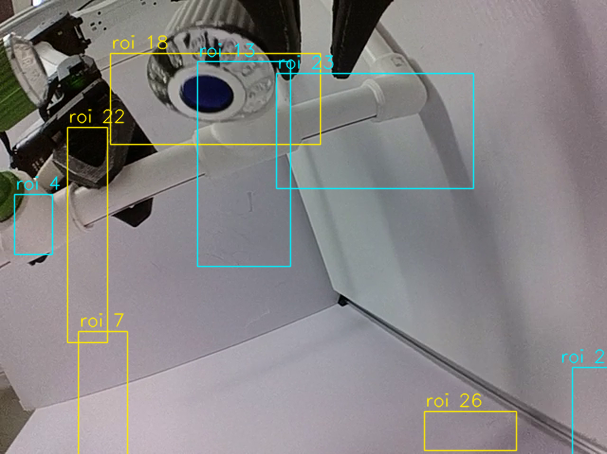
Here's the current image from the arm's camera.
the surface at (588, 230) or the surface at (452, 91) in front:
The surface at (588, 230)
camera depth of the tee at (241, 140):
174mm
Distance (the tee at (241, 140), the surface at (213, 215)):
561mm
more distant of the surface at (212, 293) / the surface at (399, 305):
The surface at (212, 293)
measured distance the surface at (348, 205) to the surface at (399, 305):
164mm
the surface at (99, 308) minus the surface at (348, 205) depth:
167mm
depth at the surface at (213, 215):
704mm
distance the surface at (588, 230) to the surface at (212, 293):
708mm
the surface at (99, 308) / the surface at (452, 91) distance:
805mm
